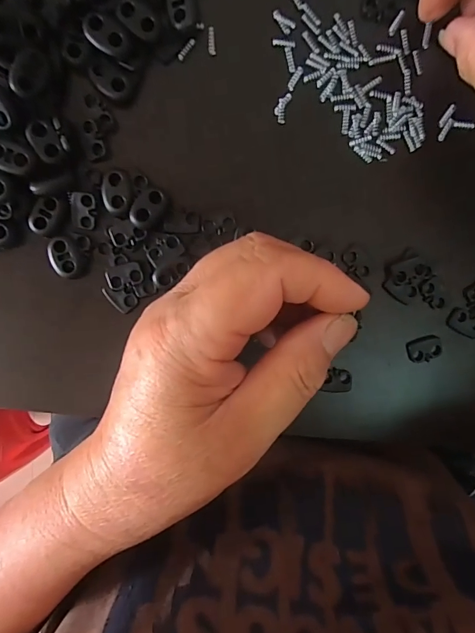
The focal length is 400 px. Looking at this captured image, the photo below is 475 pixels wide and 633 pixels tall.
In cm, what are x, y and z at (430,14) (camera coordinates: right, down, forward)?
(9.0, -14.0, 19.3)

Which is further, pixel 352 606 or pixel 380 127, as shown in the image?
pixel 380 127

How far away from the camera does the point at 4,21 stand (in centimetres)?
17.7

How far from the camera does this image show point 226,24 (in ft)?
0.652

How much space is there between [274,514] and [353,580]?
0.167 ft

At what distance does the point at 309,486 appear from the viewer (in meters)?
0.217

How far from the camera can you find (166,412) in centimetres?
12.6

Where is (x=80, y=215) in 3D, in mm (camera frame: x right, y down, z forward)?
(-77, -50, 202)

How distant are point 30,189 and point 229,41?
0.118 metres

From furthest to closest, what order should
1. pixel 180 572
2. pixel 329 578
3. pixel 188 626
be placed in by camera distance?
pixel 329 578 → pixel 180 572 → pixel 188 626

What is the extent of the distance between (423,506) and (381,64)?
24.3 cm

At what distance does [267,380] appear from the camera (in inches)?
5.40

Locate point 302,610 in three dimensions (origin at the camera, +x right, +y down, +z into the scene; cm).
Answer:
(3.0, 13.7, 18.1)

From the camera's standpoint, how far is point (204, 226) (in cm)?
20.9

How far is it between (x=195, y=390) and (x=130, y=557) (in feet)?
0.406

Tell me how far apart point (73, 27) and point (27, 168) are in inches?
2.60

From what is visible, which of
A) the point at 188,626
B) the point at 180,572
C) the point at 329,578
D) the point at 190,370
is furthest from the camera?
the point at 329,578

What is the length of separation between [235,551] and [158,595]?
0.122ft

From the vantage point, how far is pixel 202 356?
0.123 m

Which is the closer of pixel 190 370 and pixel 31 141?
pixel 190 370

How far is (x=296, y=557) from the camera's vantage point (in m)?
0.191

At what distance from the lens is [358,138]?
208 millimetres

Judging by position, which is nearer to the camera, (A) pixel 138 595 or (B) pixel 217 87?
(A) pixel 138 595
